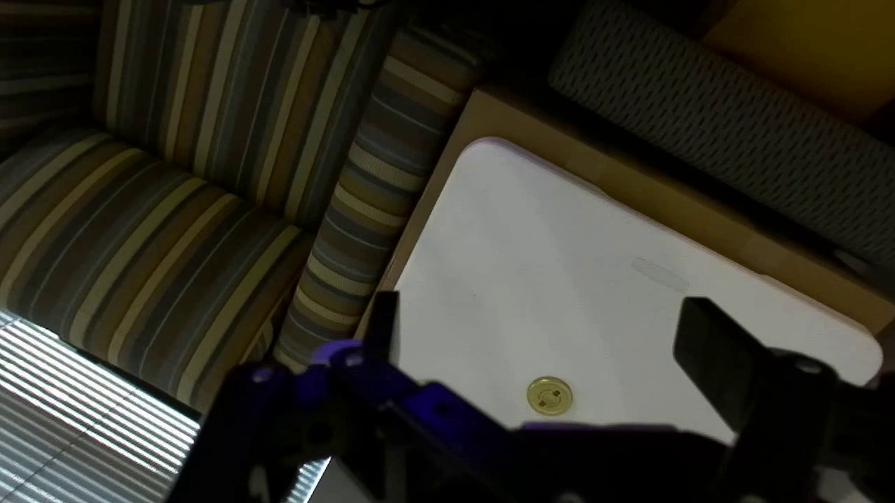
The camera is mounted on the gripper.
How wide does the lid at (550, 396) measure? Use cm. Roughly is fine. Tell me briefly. Edge to edge, the lid at (550, 396) spans 7 centimeters.
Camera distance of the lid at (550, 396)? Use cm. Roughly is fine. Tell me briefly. The lid at (550, 396) lies at roughly 78 centimeters from the camera.
